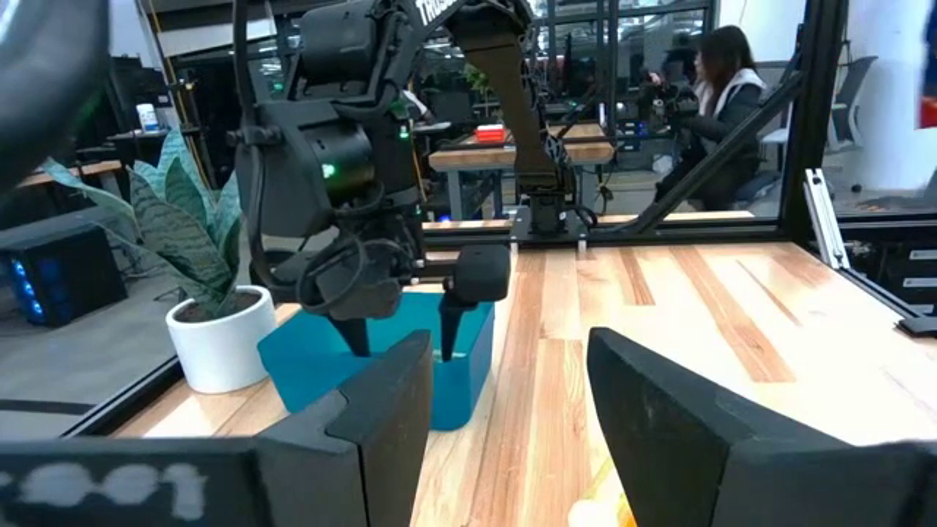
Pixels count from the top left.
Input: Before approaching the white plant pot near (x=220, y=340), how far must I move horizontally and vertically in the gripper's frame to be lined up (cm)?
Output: left: 24.4 cm, then down: 15.6 cm
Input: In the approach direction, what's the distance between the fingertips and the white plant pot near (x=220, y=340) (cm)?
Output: 29.0 cm
